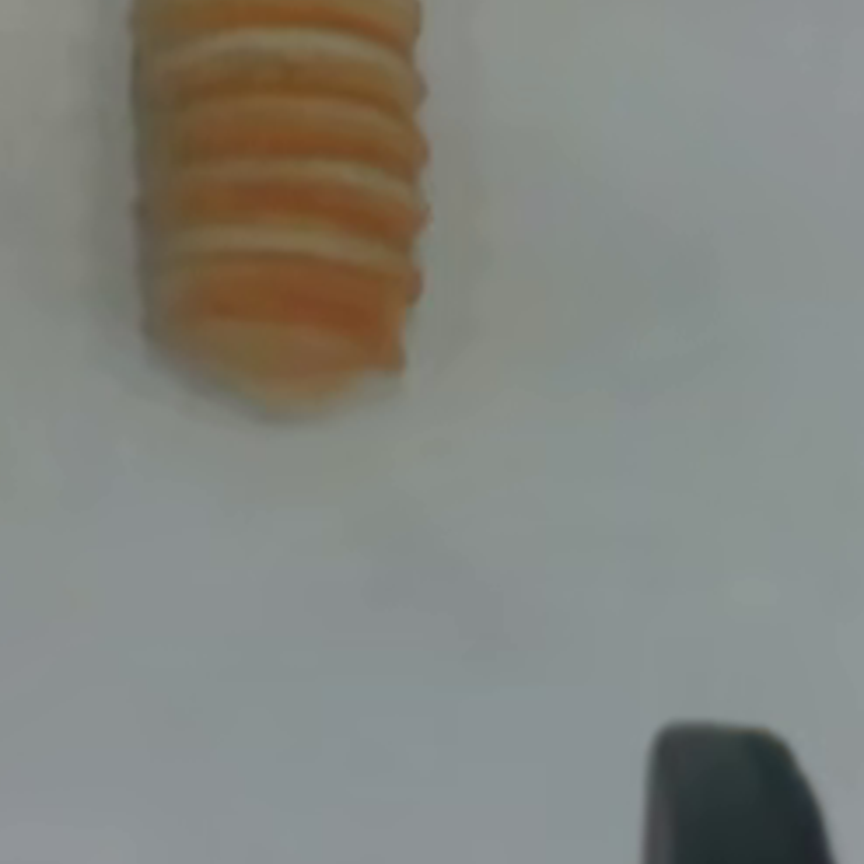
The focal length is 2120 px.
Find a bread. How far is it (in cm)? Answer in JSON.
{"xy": [278, 89], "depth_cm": 44.4}
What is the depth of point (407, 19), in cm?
46.9
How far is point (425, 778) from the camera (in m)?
0.436
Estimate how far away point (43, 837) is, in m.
0.422
